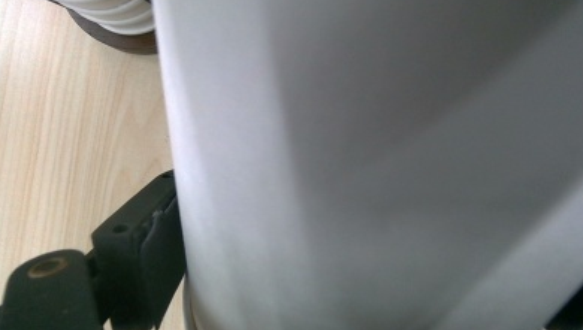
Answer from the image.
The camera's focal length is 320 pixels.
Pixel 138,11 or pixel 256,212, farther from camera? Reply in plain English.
It would be pixel 138,11.
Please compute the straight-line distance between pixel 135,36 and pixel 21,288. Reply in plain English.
roughly 0.163 m
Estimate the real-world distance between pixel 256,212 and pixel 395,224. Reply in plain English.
The distance is about 0.027 m.
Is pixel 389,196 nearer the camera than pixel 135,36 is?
yep
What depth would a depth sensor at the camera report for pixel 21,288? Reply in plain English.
Maybe 0.058 m.
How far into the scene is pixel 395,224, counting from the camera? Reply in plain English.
Its depth is about 0.060 m.
